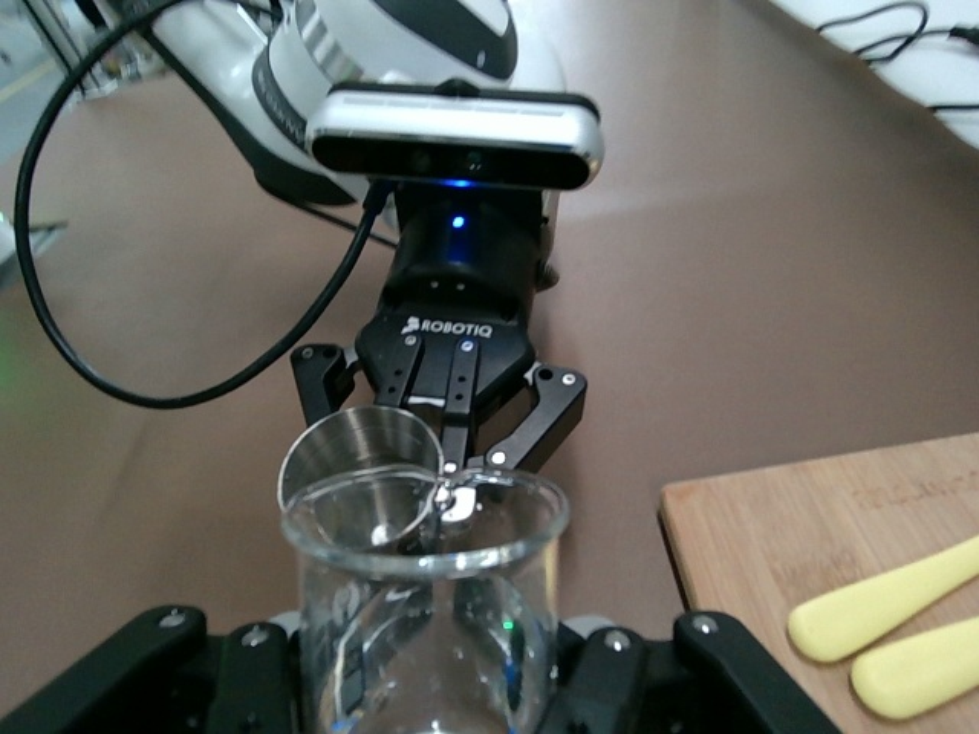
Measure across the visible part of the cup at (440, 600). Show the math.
True size ≈ 5.0 cm
Edges: (302, 600), (554, 600)
Size in the image = 554 - 302 = 252 px
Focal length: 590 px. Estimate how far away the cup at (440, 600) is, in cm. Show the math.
Depth = focal length · true size / size in the image = 590 · 5.0 / 252 = 11.7 cm
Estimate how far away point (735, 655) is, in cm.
9.8
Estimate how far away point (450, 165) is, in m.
0.190
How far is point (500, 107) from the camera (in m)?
0.185
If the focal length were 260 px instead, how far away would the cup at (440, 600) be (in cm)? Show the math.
Depth = focal length · true size / size in the image = 260 · 5.0 / 252 = 5.2 cm
